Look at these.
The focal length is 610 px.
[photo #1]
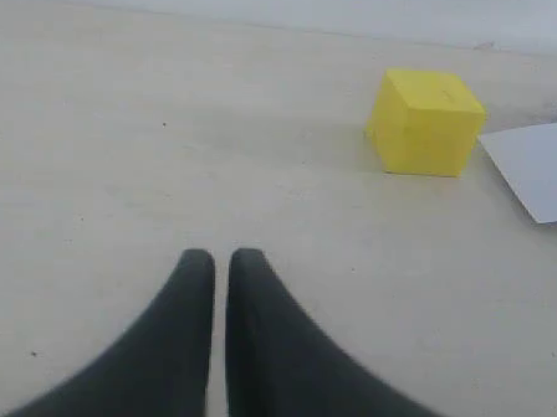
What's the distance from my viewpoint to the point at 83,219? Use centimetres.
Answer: 38.1 cm
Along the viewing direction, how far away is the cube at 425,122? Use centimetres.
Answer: 45.8 cm
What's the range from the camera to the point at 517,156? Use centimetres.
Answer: 51.3 cm
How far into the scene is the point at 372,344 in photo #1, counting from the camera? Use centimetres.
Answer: 34.6 cm
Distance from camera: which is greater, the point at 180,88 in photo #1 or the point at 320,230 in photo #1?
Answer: the point at 180,88 in photo #1
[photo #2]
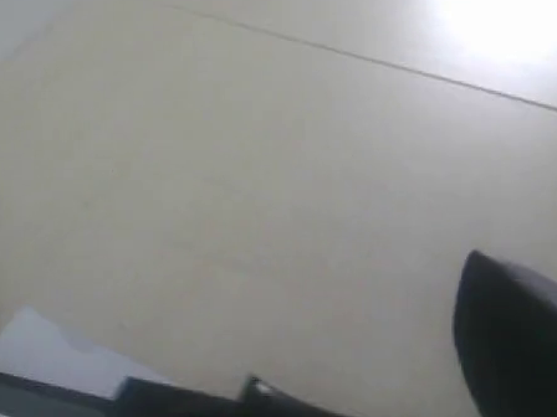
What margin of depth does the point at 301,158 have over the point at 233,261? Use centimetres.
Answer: 6.6 cm
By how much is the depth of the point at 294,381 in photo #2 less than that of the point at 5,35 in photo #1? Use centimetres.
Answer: 22.4 cm
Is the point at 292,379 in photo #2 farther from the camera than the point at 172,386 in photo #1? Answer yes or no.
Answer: yes
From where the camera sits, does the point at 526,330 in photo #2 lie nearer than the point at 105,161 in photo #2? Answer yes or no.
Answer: yes
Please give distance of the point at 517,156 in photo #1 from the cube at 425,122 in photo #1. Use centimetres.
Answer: 10.3 cm
